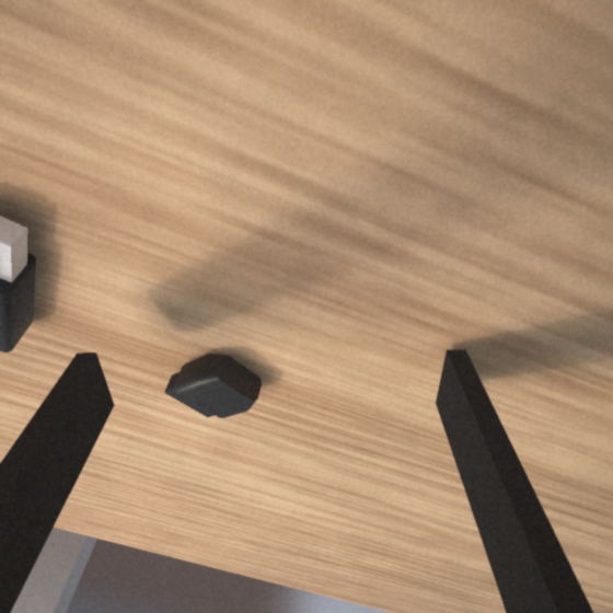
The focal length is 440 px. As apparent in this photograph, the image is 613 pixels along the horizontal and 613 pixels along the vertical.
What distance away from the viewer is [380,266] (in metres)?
0.098

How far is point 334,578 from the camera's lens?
1.310ft

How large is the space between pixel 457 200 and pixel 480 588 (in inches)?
13.88

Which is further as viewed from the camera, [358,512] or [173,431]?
[358,512]

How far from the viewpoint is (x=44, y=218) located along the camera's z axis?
10.4cm

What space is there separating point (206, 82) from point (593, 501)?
202mm

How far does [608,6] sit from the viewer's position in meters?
0.056

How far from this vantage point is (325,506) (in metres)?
0.238

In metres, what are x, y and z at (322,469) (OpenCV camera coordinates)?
(0.007, 0.073, 0.197)

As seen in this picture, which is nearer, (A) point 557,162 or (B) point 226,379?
(A) point 557,162

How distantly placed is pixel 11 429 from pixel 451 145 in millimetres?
253

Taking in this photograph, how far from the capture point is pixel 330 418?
0.519 feet

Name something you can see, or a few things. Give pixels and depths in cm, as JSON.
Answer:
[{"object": "plug", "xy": [215, 385], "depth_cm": 13.1}]

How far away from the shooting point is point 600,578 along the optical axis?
0.838 feet

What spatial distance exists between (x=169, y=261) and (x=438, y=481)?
14.5 centimetres

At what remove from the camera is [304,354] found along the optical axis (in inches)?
5.09

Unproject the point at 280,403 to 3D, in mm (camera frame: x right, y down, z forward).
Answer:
(-9, 34, 156)

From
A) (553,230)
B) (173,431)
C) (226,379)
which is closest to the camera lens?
(553,230)
